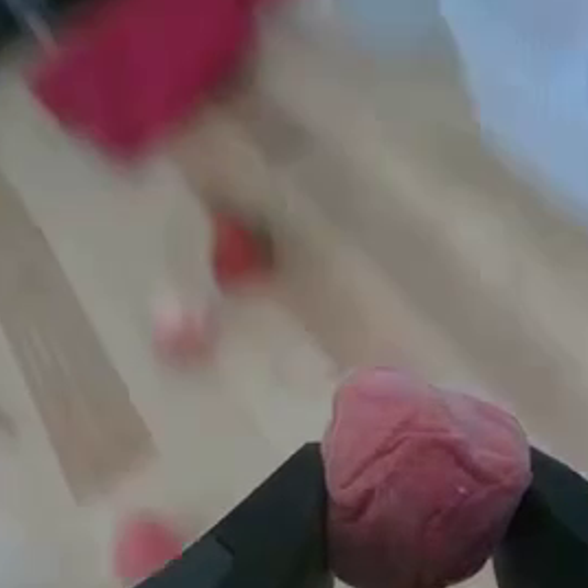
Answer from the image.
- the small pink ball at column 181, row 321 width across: 3.1 cm
